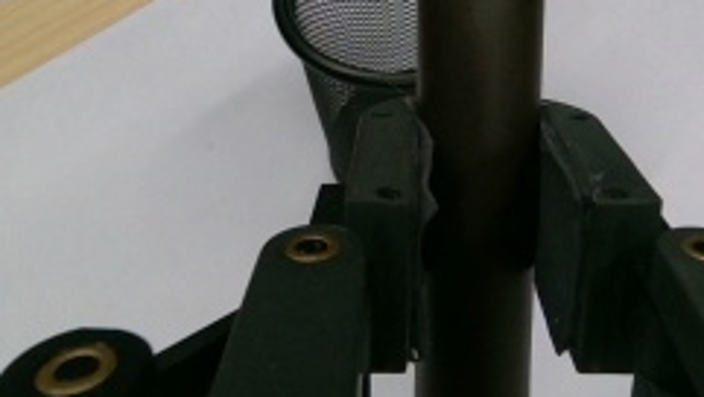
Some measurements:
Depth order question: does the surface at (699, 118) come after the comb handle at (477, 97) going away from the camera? Yes
